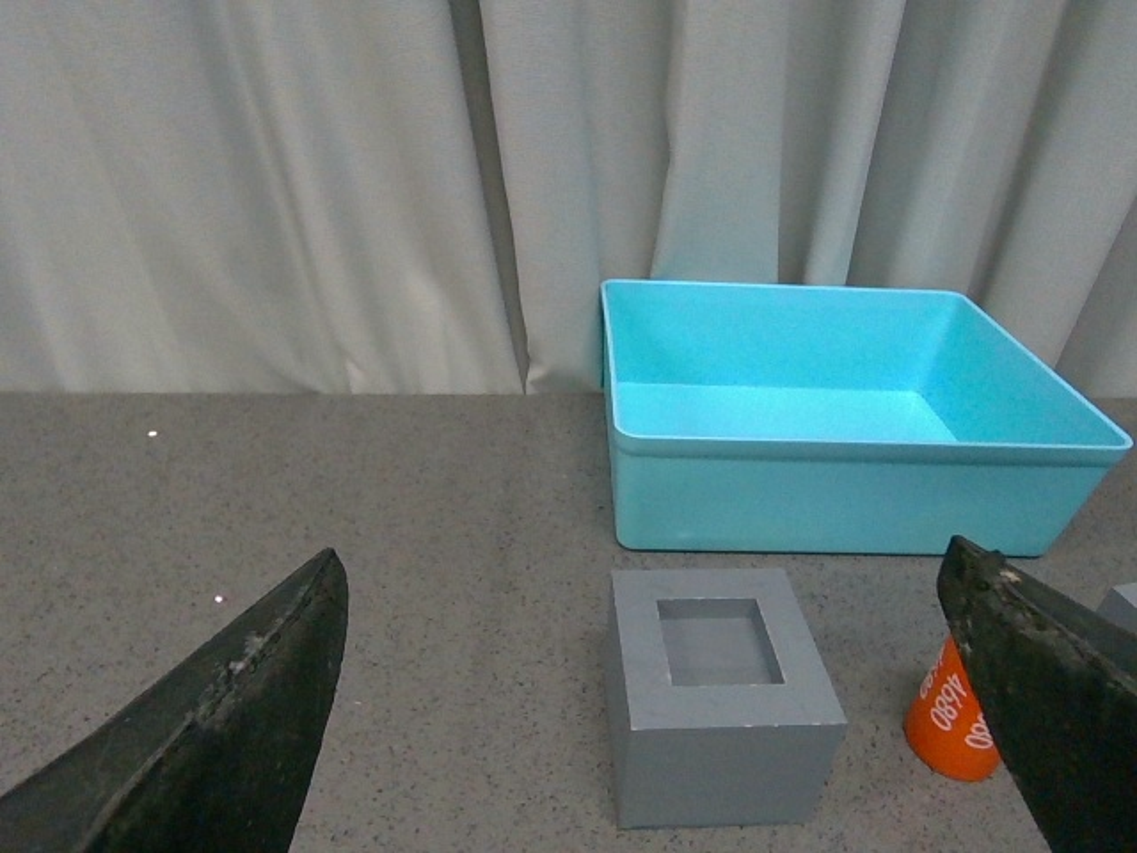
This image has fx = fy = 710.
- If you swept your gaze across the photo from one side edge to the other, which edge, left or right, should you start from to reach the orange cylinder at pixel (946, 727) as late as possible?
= left
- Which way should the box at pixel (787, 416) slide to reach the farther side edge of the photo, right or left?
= left
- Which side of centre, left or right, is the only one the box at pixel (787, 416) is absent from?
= left
